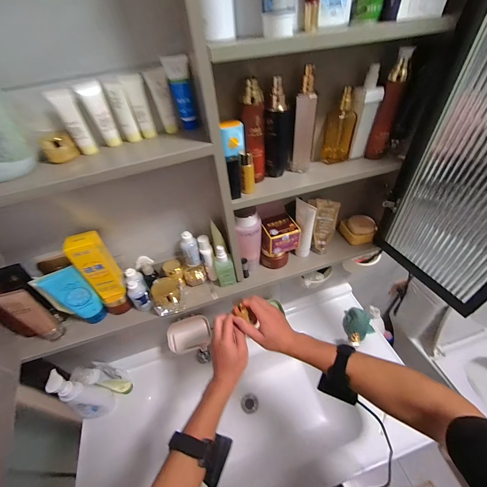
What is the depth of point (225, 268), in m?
0.561
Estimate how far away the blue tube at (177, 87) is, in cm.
38.5
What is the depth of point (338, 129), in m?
0.472
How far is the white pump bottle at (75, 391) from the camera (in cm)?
69.4
